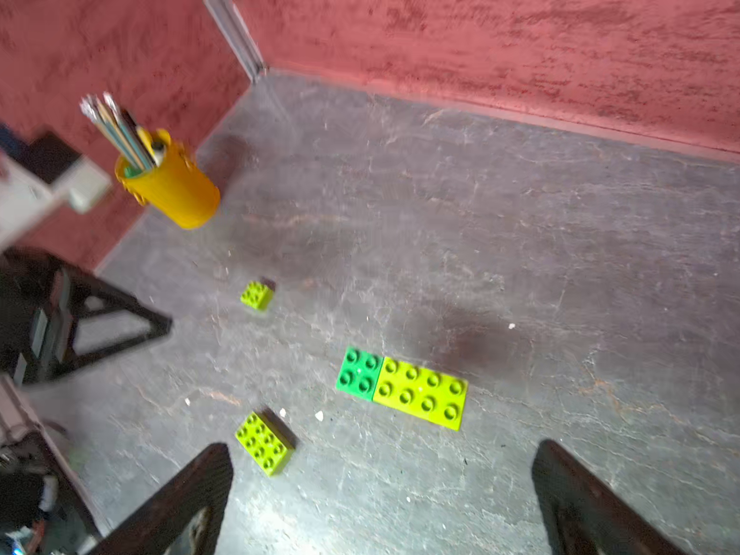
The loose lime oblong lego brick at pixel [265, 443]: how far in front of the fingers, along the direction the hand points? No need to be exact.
Around 18cm to go.
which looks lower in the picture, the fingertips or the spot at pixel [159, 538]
In the picture, the spot at pixel [159, 538] appears lower than the fingertips.
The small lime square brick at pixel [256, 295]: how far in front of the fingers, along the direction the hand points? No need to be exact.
Around 33cm to go.
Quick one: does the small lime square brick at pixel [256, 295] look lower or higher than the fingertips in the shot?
In the shot, the small lime square brick at pixel [256, 295] appears higher than the fingertips.
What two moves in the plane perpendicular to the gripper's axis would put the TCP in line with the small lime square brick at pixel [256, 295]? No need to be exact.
Move 17cm to the left and 13cm down.
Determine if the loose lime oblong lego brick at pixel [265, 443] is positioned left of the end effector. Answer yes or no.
Yes
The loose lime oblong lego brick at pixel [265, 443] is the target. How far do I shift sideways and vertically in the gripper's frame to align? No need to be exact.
It's 13cm to the left and 22cm down.
